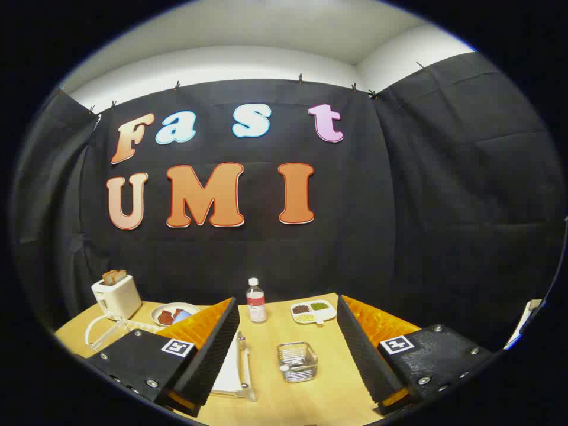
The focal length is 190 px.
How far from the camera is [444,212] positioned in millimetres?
649

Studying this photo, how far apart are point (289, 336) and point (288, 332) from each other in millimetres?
28

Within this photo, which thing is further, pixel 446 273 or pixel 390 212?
pixel 390 212

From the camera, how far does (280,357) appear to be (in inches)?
12.07

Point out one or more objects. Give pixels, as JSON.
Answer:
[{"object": "small square wire basket", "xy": [297, 361]}, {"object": "clear dish rack", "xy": [244, 367]}]

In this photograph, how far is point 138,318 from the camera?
46.0cm

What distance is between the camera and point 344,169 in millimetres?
914

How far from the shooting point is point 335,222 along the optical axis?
0.883 m

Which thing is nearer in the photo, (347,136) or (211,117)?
(211,117)

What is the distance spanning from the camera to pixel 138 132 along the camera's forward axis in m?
0.725

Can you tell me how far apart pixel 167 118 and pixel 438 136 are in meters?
1.368

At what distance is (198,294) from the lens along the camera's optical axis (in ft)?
2.419

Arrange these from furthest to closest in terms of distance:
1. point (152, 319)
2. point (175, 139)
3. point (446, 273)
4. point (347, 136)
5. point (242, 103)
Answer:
1. point (347, 136)
2. point (242, 103)
3. point (175, 139)
4. point (446, 273)
5. point (152, 319)

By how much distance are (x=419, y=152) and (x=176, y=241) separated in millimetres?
1256

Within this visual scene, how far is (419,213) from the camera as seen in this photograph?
2.554ft

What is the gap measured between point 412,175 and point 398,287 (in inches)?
26.44

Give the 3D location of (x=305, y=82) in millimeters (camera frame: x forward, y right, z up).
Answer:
(927, 126, 926)

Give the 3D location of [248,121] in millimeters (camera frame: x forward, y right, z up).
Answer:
(841, -175, 515)
